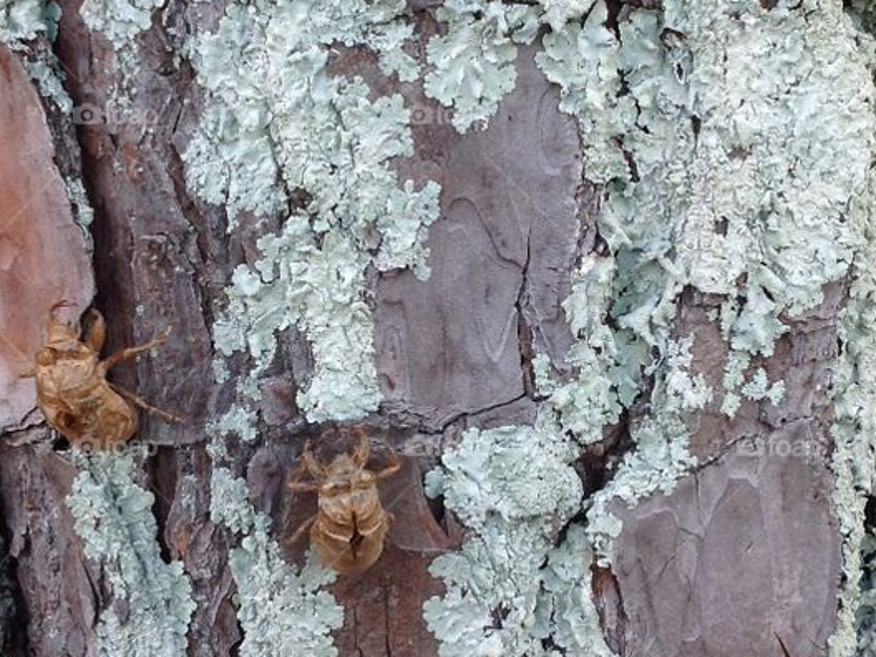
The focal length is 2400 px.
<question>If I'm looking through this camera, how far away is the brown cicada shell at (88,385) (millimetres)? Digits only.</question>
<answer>455</answer>
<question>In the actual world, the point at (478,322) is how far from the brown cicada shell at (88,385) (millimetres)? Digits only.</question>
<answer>75</answer>
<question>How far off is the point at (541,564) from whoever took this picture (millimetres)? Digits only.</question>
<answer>469</answer>
